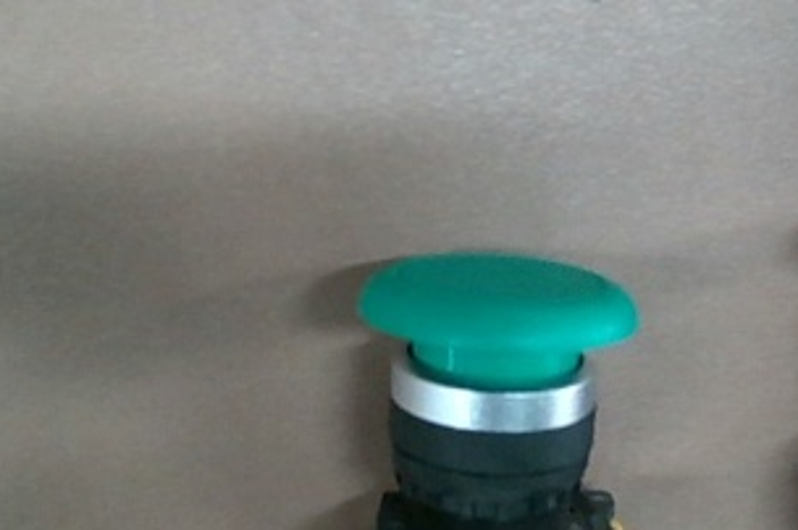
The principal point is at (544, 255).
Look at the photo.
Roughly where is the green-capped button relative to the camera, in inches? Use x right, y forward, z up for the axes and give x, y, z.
(-0.3, 5.1, -0.3)

